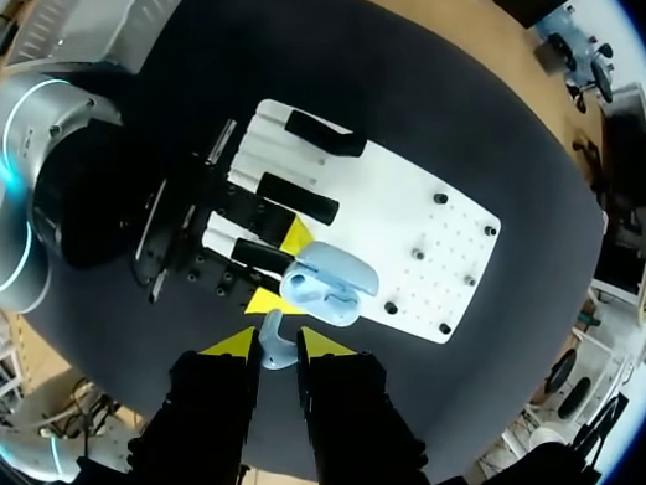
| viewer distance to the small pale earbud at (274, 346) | 9.6 cm |
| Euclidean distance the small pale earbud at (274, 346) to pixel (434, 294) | 22.1 cm |
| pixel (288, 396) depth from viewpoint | 28.0 cm |
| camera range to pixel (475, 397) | 31.2 cm |
